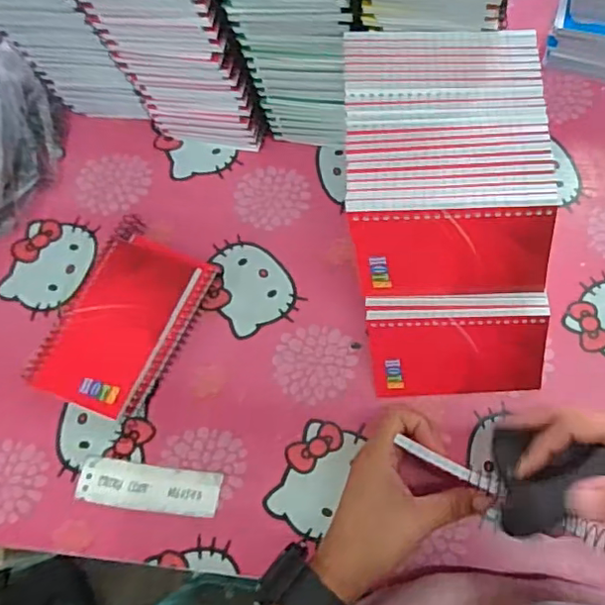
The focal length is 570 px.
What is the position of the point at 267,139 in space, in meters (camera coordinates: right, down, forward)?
(-0.026, -0.156, 0.551)

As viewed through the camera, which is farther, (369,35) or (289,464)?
(289,464)

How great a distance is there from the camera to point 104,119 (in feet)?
1.964

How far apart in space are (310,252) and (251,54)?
164 mm

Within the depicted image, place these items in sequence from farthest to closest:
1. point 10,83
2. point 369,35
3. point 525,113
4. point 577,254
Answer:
point 10,83, point 577,254, point 369,35, point 525,113

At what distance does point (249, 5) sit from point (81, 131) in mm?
259

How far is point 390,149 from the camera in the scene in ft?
1.179

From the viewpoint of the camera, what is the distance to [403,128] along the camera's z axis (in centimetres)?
36.2

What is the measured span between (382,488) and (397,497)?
1.1 centimetres

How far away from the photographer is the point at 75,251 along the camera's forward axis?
0.560 m

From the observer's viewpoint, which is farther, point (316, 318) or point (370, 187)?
point (316, 318)

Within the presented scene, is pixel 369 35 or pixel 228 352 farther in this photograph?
pixel 228 352

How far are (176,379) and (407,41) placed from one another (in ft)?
1.046

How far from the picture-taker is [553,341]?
0.433 meters

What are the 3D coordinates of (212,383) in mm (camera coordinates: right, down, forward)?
(-64, 63, 496)

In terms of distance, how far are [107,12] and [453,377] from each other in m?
0.367

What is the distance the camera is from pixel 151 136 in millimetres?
578

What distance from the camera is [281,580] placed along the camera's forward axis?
36.7cm

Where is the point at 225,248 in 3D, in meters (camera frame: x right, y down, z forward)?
(-0.059, -0.050, 0.527)

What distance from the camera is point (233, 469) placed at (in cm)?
46.7

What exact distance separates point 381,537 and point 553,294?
0.763ft

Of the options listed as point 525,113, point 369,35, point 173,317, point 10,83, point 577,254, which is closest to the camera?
point 525,113

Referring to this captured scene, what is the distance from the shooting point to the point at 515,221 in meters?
0.336
